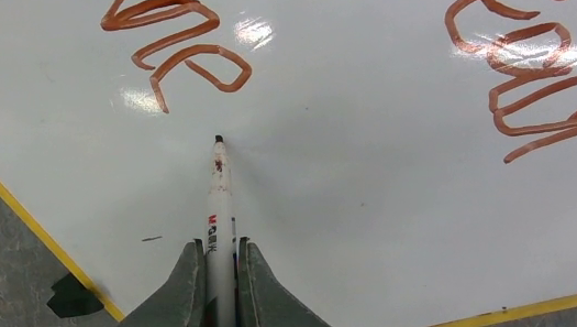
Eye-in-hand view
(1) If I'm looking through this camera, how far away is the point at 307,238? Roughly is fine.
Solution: 21 centimetres
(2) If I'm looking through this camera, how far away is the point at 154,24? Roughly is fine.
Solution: 17 centimetres
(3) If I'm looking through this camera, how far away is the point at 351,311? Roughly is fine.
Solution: 23 centimetres
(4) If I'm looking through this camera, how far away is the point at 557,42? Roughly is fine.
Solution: 16 centimetres
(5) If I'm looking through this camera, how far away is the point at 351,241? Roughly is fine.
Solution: 21 centimetres
